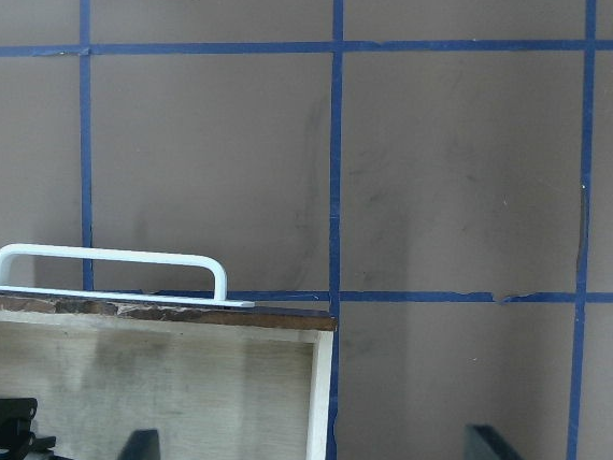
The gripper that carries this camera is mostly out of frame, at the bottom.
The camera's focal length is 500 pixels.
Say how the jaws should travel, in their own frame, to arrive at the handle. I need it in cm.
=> Move the gripper 21.3 cm left, 2.8 cm up and 21.2 cm forward.
